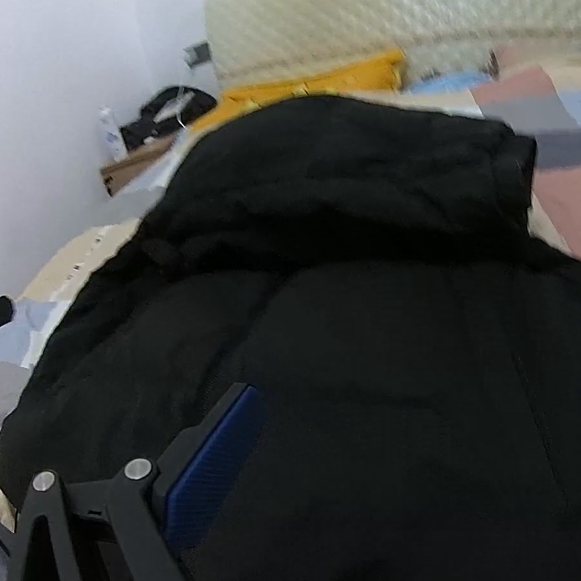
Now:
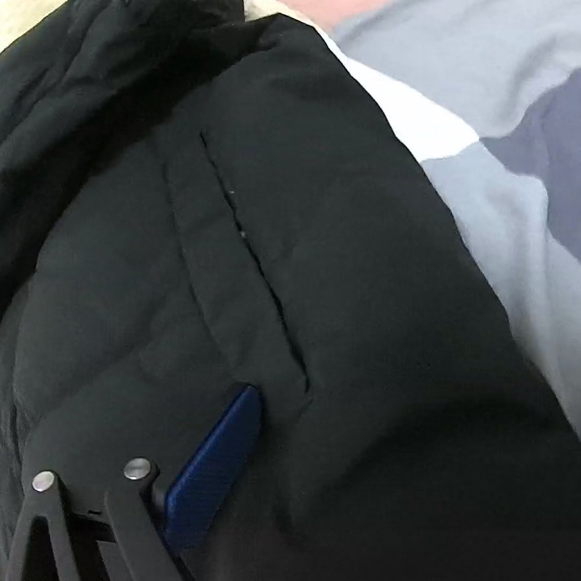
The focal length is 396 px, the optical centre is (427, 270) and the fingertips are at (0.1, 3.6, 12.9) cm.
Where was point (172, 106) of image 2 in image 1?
[470, 262]
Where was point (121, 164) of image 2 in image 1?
[408, 269]
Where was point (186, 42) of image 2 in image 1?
[503, 226]
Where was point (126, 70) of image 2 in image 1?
[466, 223]
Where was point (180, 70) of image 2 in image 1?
[488, 240]
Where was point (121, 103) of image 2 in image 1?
[440, 235]
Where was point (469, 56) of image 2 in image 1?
out of view
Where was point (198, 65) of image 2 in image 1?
[501, 247]
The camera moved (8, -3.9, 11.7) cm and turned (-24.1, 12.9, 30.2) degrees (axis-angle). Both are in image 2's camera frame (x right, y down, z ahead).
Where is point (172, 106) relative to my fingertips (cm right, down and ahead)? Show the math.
In image 1: (470, 262)
Lens distortion: too large to triangulate
Estimated depth ≈ 19.0 cm
Right of the camera ≈ -15.7 cm
Down from the camera ≈ -10.0 cm
Offset = (right, down, depth) − fingertips = (-15.7, -10.0, 19.0) − (0.1, 3.6, 12.9) = (-15.8, -13.6, 6.1) cm
Between the fingers? no
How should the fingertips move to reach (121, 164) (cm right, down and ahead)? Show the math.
In image 1: (408, 269)
Lens distortion: too large to triangulate
Estimated depth ≈ 17.8 cm
Right of the camera ≈ -18.4 cm
Down from the camera ≈ -6.4 cm
Offset = (right, down, depth) − fingertips = (-18.4, -6.4, 17.8) − (0.1, 3.6, 12.9) = (-18.5, -10.0, 4.9) cm
Between the fingers? no
